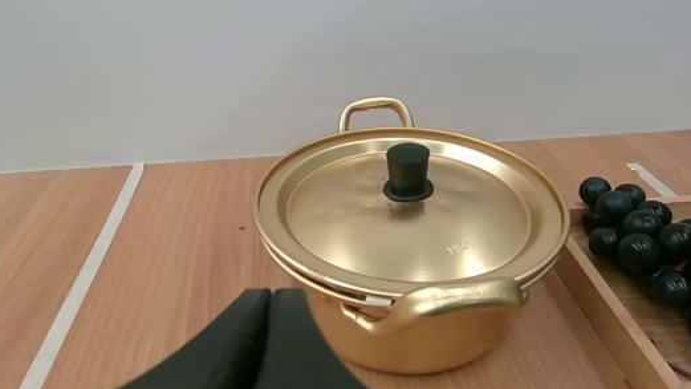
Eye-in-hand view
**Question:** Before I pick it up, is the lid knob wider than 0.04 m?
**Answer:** No.

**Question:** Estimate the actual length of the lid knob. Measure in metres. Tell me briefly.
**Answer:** That's around 0.031 m.

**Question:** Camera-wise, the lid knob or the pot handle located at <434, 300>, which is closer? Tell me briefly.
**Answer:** Should be the pot handle.

